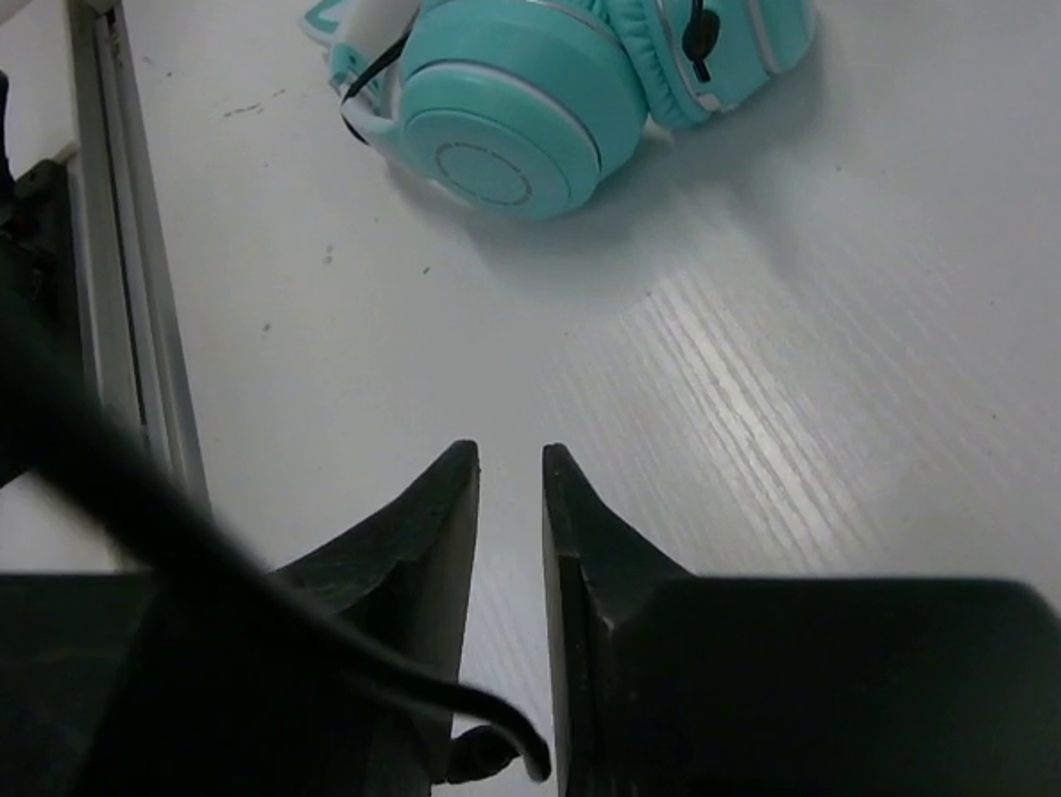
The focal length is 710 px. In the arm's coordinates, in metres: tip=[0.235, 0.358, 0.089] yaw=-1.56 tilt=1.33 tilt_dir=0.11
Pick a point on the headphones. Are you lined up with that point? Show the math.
Headphones: at (537, 61)
Going straight down, the gripper lands at: (608, 528)
Error right in the picture ≈ 0.007 m (as if seen from straight overhead; perspective puts the point's pixel left of the landing spot)
Error up in the picture ≈ 0.112 m
Picture right, in the arm's axes = (cos(yaw), sin(yaw)) = (cos(-1.56), sin(-1.56)) = (0.011, -1.000)
Picture up, in the arm's axes = (-sin(yaw), cos(yaw)) = (1.000, 0.011)
Move = error right × picture right + error up × picture up = 0.007 × (0.011, -1.000) + 0.112 × (1.000, 0.011) = (0.112, -0.006) m
Goal = tip + move = (0.235, 0.358) + (0.112, -0.006) = (0.347, 0.352) m
Length of the move = √(0.112² + (-0.006)²) = 0.112 m
Lined up (within 0.02 m)? 0.112 ≥ 0.02, so no
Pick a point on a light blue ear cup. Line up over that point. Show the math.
Light blue ear cup: at (521, 101)
Going straight down, the gripper lands at: (608, 528)
Error right in the picture ≈ 0.000 m
Error up in the picture ≈ 0.105 m
Picture right, in the arm's axes = (cos(yaw), sin(yaw)) = (cos(-1.56), sin(-1.56)) = (0.011, -1.000)
Picture up, in the arm's axes = (-sin(yaw), cos(yaw)) = (1.000, 0.011)
Move = error right × picture right + error up × picture up = 0.000 × (0.011, -1.000) + 0.105 × (1.000, 0.011) = (0.105, 0.001) m
Goal = tip + move = (0.235, 0.358) + (0.105, 0.001) = (0.340, 0.359) m
Length of the move = √(0.105² + 0.001²) = 0.105 m
Lined up already (within 0.02 m)? 0.105 ≥ 0.02, so no
